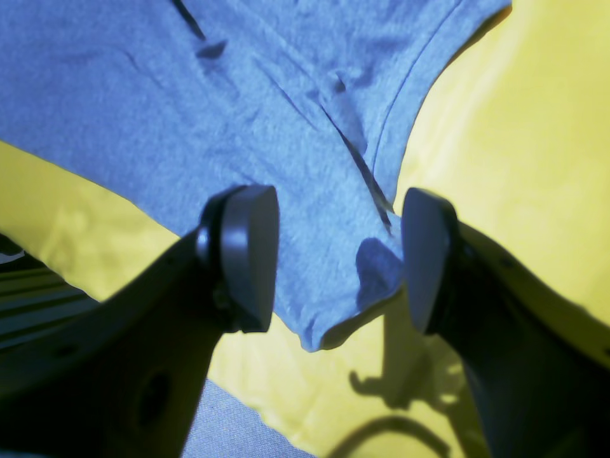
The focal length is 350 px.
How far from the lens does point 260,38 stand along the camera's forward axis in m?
0.269

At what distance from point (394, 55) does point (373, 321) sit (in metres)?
0.190

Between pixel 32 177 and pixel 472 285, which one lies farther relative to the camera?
pixel 32 177

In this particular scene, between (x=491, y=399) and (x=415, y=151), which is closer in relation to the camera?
(x=491, y=399)

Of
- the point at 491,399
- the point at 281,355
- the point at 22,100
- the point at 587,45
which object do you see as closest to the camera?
the point at 491,399

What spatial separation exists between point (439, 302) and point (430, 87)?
0.191 metres

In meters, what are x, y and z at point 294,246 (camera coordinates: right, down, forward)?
(-0.007, 0.013, 0.261)

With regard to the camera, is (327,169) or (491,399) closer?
(491,399)

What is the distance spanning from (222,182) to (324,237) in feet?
0.312

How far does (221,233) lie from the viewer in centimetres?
8.8

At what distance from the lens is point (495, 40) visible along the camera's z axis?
0.216 m

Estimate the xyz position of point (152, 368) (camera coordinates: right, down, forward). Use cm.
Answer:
(-2.9, 2.7, 6.9)

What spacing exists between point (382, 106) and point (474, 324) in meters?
0.198

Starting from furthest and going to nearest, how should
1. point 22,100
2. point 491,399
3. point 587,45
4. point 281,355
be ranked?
1. point 22,100
2. point 281,355
3. point 587,45
4. point 491,399

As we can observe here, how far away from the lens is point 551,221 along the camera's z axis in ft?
0.692

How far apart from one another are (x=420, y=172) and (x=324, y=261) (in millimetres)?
93

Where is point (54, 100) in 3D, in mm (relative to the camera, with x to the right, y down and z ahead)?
(-225, -116, 334)

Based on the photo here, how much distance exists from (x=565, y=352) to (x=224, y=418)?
30.6cm

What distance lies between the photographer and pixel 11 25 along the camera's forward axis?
34.6 cm

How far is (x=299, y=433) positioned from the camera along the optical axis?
275mm

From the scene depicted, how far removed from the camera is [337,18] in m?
0.249

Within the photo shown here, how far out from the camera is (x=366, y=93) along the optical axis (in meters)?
0.245

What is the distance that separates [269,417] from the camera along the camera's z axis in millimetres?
284
